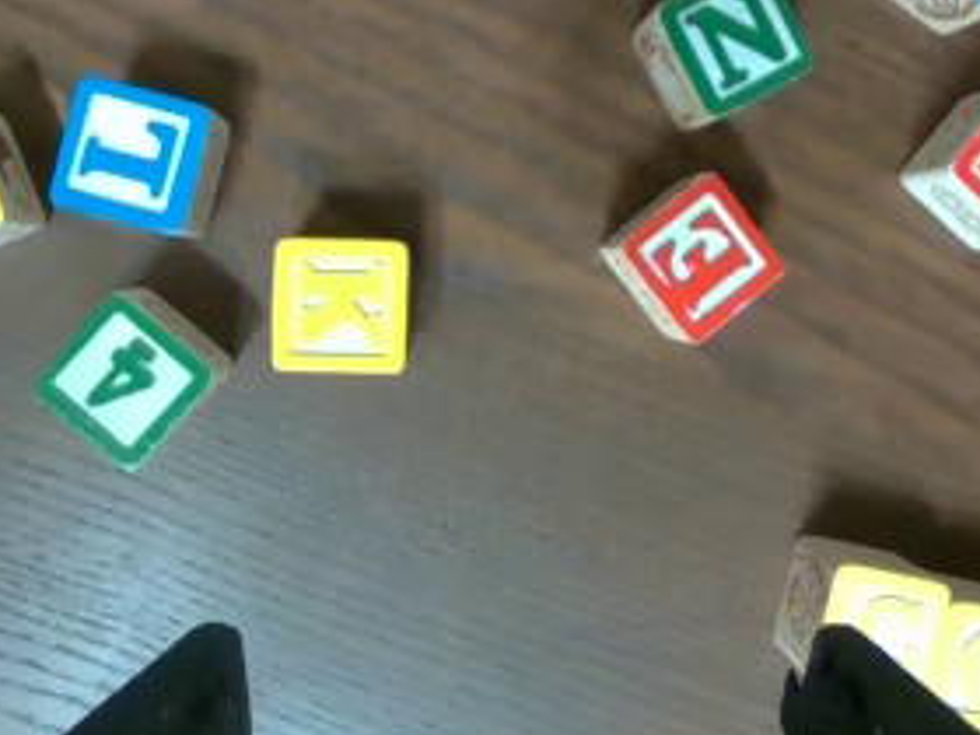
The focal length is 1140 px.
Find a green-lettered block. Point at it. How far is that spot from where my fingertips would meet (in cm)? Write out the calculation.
Where the fingertips would meet: pixel (501, 694), depth ≈ 9.5 cm
Green-lettered block: pixel (141, 365), depth ≈ 25.5 cm
Ahead = object depth - fingertip depth = 25.5 - 9.5 = 16.0 cm
Right of the fingertips ≈ -8.2 cm
Down from the fingertips ≈ -1.7 cm
Distance = √(ahead² + right² + down²) = √(16.0² + (-8.2)² + (-1.7)²) = 18.1 cm
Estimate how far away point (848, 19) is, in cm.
29.8
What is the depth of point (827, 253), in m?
0.30
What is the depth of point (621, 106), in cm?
29.3
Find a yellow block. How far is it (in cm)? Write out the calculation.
Position in the image: (337, 274)
Edge pixels: (274, 306), (407, 306)
Span in pixels = 407 - 274 = 133 px
Actual span ≈ 3.0 cm
Depth = focal length × actual span / span in pixels = 1140 × 3.0 / 133 = 25.7 cm
